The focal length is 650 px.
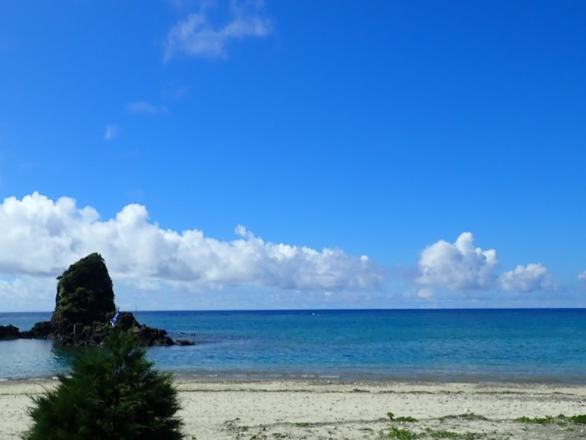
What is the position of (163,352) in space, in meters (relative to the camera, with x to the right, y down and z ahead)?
(-13.82, 14.07, 70.23)

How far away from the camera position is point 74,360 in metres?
12.5

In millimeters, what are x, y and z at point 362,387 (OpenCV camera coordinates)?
(3821, 9191, 36526)

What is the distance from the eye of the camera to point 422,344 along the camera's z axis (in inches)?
3075

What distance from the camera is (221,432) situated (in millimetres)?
19508

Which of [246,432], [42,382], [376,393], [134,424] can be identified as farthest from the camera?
[42,382]

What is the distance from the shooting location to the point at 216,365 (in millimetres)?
53969

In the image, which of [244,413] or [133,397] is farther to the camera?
[244,413]

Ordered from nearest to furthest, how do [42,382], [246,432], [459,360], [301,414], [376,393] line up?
[246,432], [301,414], [376,393], [42,382], [459,360]

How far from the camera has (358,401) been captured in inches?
1112

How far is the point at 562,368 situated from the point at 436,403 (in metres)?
27.0

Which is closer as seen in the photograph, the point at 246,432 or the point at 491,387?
the point at 246,432

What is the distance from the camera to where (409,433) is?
1821 cm

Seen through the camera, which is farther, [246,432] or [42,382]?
[42,382]

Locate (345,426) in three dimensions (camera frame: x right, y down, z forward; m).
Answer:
(1.60, 6.31, 20.31)

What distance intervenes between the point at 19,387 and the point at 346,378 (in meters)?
19.8

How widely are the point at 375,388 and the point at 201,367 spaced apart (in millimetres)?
20936

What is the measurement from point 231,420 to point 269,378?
20940 millimetres

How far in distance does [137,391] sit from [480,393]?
24.0 metres

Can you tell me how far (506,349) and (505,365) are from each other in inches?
744

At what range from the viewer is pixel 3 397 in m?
30.7

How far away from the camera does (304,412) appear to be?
24.4 m

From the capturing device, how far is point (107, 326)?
12.7m
